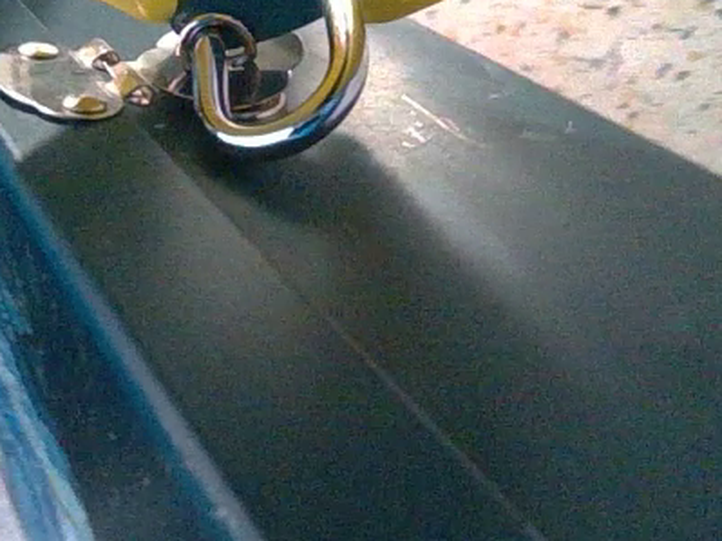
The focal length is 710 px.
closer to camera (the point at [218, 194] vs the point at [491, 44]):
point at [218, 194]
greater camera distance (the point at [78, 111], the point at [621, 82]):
point at [621, 82]
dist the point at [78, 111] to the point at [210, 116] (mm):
14
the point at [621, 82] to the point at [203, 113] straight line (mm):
90
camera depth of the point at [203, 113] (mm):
75
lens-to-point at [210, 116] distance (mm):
74
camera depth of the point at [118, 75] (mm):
80
